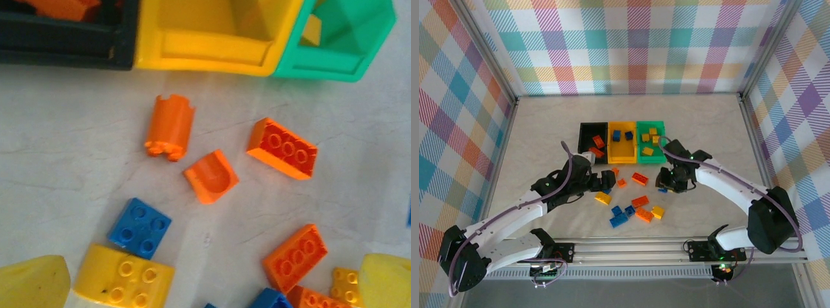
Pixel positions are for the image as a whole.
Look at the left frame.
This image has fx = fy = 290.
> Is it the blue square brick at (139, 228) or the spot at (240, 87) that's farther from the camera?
The spot at (240, 87), it's more distant.
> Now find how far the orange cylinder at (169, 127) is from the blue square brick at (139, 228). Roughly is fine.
About 73 mm apart.
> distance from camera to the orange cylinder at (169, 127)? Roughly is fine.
It's about 206 mm away.
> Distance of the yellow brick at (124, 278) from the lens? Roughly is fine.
It's roughly 183 mm from the lens.
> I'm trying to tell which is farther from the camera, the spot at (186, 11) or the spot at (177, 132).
The spot at (186, 11) lies farther out.
